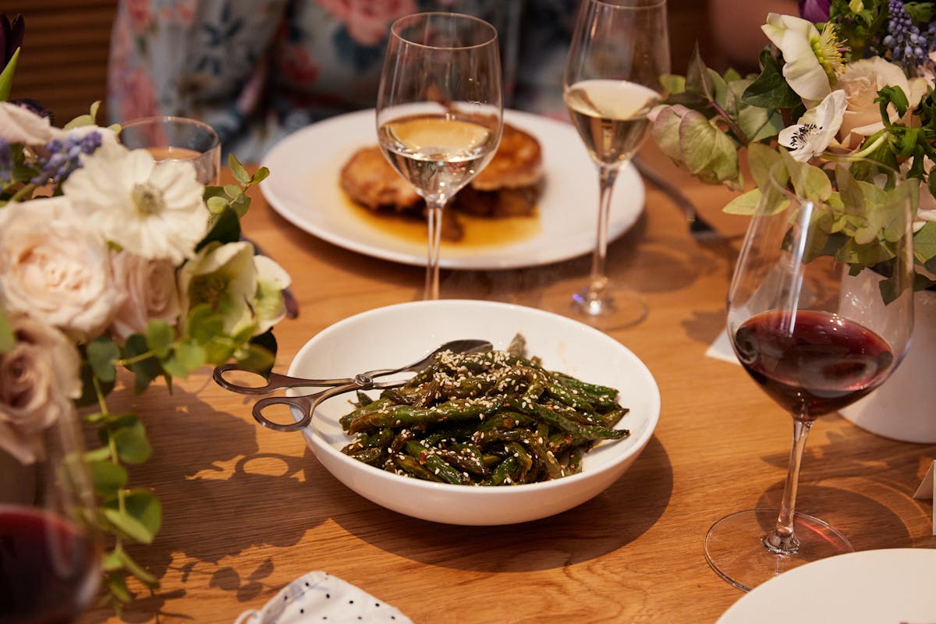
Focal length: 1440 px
Compute the depth of the metal serving tongs seen at (333, 390) in camera coordinates. Report lengths in centimeters. Reply in plain English. Answer: The metal serving tongs seen at (333, 390) sits 78.1 cm from the camera.
Report the depth value at the white dinner plate seen at (366, 235). Report lengths in centimeters. Reply in plain English. Answer: The white dinner plate seen at (366, 235) sits 106.4 cm from the camera.
Can you tell if the wine glass seen at (813, 333) is more than 150 cm away from the camera? Answer: no
how far away is the white bowl seen at (497, 327) from the camera in this shot
Report lengths in centimeters. Reply in plain English. Answer: The range from the camera to the white bowl seen at (497, 327) is 88.5 cm.
Pixel (162, 292) and pixel (256, 12): which of them is farther from the lens? Reply in plain English. Answer: Comparing how far pixel (162, 292) and pixel (256, 12) are from the camera, the farther is pixel (256, 12).
